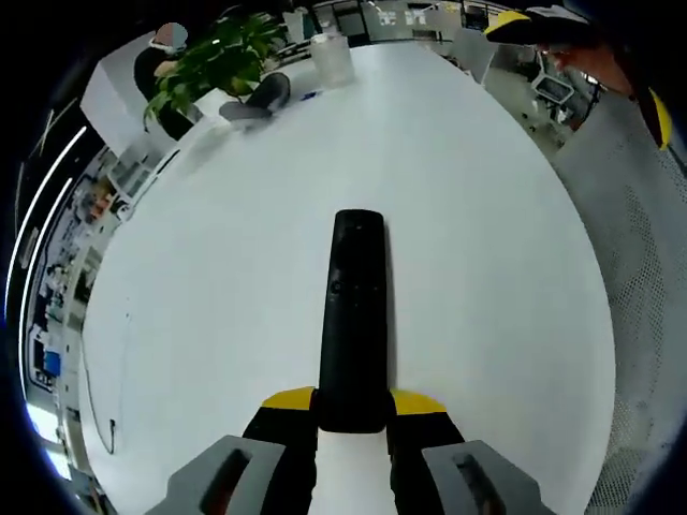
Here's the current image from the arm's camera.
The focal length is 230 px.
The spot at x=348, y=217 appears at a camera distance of 14.6 centimetres.
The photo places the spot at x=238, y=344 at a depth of 15.9 centimetres.
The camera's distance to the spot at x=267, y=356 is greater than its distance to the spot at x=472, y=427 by 4.9 centimetres.
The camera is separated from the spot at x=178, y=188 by 33.9 centimetres.
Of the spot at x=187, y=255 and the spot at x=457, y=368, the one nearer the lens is the spot at x=457, y=368.
